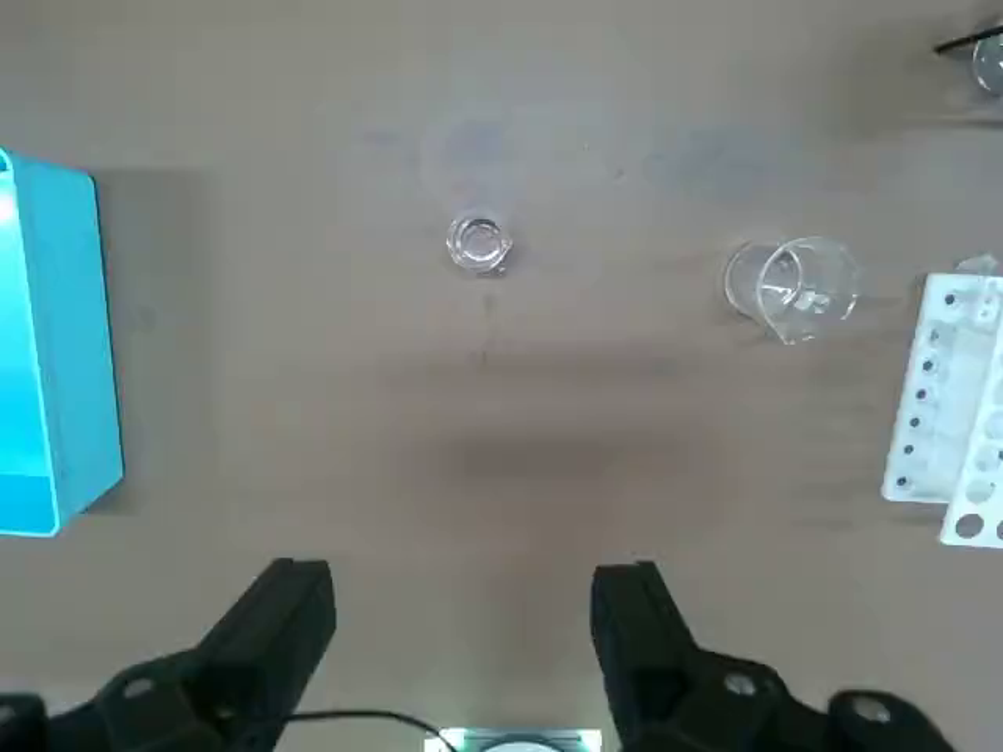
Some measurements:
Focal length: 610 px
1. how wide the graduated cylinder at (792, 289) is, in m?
0.121 meters
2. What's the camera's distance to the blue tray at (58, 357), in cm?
52.4 centimeters from the camera.
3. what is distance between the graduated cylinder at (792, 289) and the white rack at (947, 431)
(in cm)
Roughly 19.4 centimeters.
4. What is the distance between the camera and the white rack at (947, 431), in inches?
Estimated at 21.7 inches.
